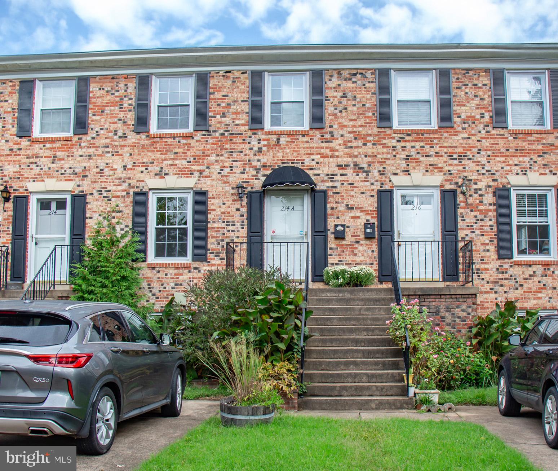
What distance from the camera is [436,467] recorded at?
4.95 m

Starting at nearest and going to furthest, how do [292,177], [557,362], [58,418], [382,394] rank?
1. [58,418]
2. [557,362]
3. [382,394]
4. [292,177]

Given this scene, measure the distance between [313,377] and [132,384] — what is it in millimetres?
3395

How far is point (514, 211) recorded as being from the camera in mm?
11984

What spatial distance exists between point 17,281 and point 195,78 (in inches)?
235

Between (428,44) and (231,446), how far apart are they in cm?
977

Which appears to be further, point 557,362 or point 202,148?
point 202,148

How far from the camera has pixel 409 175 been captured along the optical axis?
12.0 m

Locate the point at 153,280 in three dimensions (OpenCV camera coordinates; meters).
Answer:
(-2.71, 0.97, 12.03)

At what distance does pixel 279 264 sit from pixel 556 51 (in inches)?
299

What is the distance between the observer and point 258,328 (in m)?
8.34

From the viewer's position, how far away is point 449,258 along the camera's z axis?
38.7 ft

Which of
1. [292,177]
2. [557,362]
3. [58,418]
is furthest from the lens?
[292,177]

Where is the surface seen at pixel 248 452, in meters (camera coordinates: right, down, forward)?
(-0.29, 2.05, 5.27)

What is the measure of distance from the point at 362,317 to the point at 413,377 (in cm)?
169

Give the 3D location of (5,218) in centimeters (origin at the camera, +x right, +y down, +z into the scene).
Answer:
(-611, -37, 1246)

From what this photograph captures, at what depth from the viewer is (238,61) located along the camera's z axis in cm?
1241

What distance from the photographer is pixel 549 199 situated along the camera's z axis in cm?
1200

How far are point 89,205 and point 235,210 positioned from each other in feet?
10.7

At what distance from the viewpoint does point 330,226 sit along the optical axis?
1195 centimetres

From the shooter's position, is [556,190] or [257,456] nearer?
[257,456]

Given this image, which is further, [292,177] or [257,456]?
[292,177]

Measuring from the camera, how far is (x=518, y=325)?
1066cm
